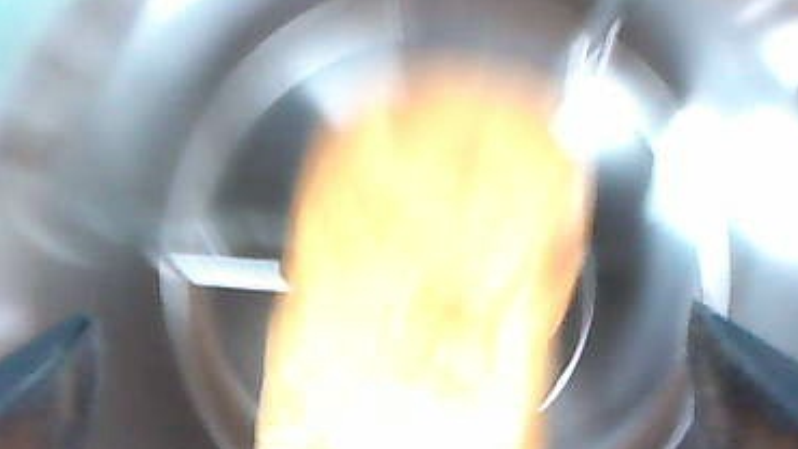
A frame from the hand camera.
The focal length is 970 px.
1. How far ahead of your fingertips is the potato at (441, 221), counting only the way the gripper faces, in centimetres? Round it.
3 cm or so.
